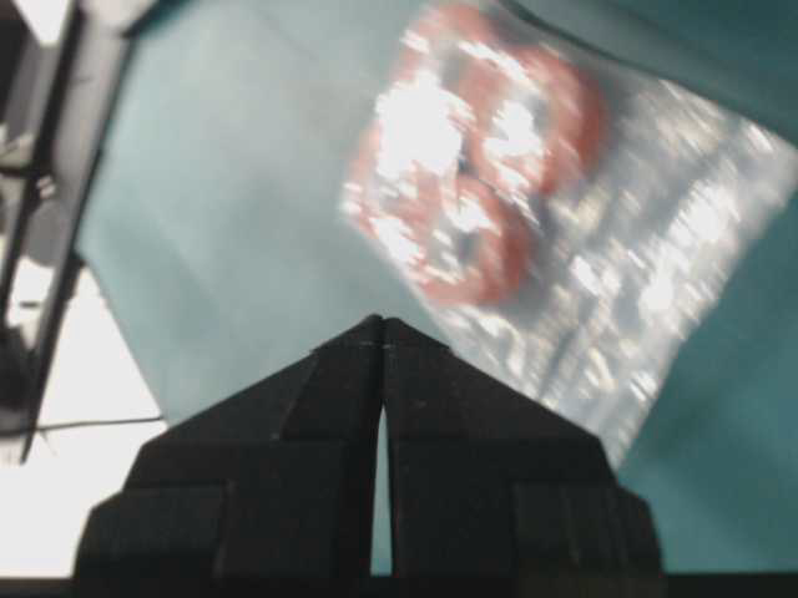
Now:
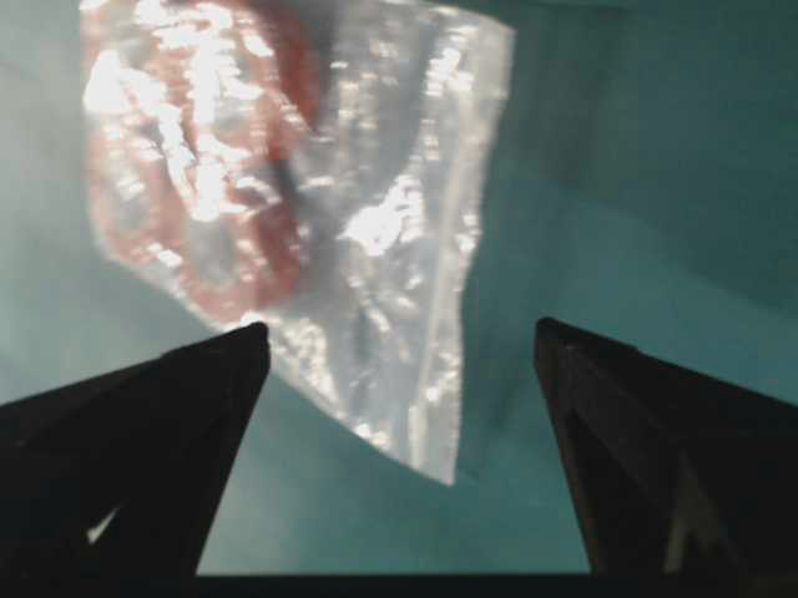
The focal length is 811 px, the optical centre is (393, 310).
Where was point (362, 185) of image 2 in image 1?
[614, 231]
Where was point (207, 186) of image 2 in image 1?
[471, 193]
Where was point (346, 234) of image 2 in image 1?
[581, 265]
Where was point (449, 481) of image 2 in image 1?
hidden
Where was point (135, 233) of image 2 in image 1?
[383, 210]
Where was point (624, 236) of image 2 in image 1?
out of view
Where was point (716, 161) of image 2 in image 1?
out of view
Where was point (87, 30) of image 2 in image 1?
[408, 42]
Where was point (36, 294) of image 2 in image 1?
[244, 235]
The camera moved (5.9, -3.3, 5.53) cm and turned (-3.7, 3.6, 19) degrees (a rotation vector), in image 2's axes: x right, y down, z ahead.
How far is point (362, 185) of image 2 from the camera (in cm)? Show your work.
In image 1: (614, 231)
Lens distortion: small
Without the rotation = (614, 231) rotated by (3.7, -3.6, -19) degrees = (517, 121)
Disparity in x = 517 − 362 = 155 px
Pixels from centre = 517 − 393 = 124 px
Depth = (focal length × move right − pixels from centre × move ahead) ÷ disparity = (811 × 5.9 − 124 × 5.53) ÷ 155 = (4784.9 − 685.72) ÷ 155 = 4099.18 ÷ 155 = 26.4 cm
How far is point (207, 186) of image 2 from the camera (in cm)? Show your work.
In image 1: (471, 193)
Lens distortion: small
Without the rotation = (471, 193) rotated by (3.7, -3.6, -19) degrees = (370, 129)
Disparity in x = 370 − 207 = 163 px
Pixels from centre = 370 − 393 = -23 px
Depth = (focal length × move right − pixels from centre × move ahead) ÷ disparity = (811 × 5.9 − (-23) × 5.53) ÷ 163 = (4784.9 − (-127.19)) ÷ 163 = 4912.09 ÷ 163 = 30.1 cm
